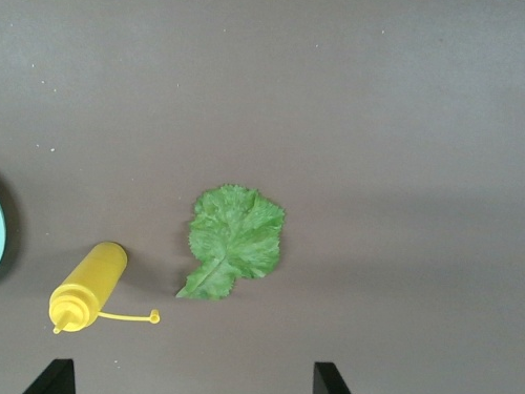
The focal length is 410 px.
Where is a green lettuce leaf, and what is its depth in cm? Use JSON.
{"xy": [235, 226], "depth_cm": 49.5}
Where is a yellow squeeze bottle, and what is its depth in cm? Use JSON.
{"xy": [79, 299], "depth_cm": 37.5}
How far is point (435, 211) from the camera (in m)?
0.497
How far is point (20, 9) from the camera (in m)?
0.445
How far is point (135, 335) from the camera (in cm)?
55.3
